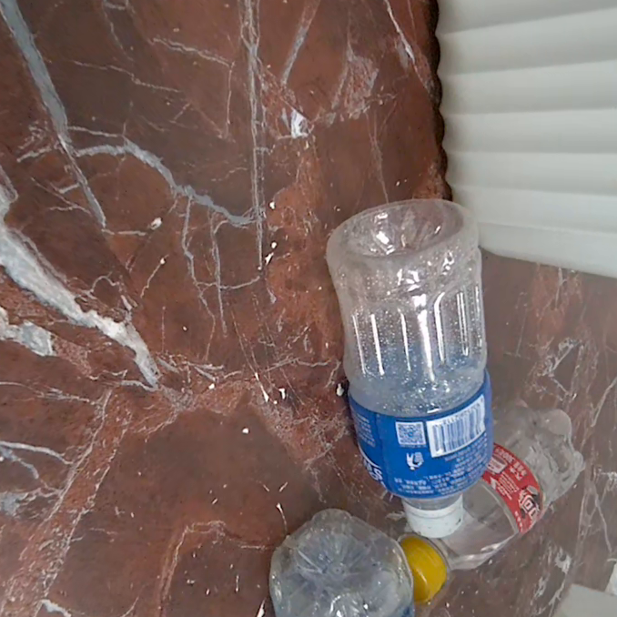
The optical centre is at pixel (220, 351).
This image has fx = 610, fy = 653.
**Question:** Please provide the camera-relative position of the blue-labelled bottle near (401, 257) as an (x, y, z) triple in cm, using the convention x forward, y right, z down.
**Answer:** (24.2, 7.2, -3.7)

